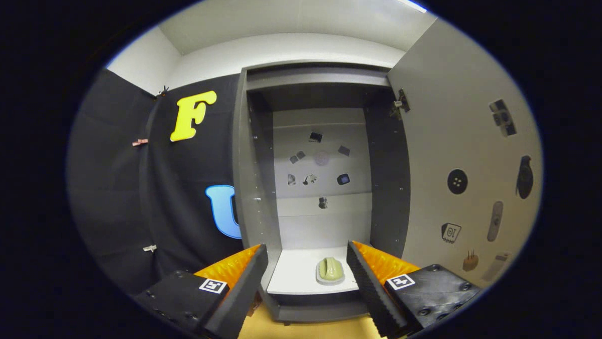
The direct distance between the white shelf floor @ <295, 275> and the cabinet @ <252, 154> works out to 39.1 cm.
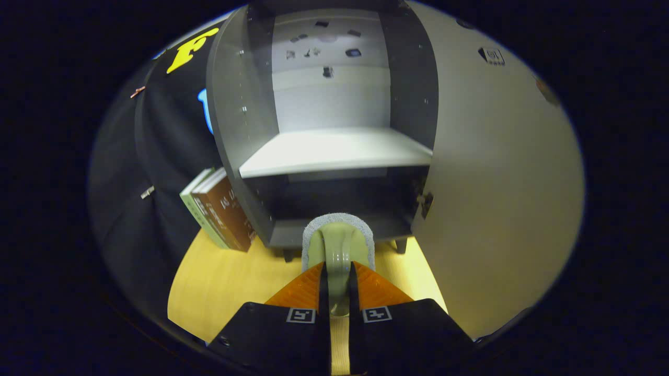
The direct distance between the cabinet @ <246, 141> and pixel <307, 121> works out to 23.2 cm.
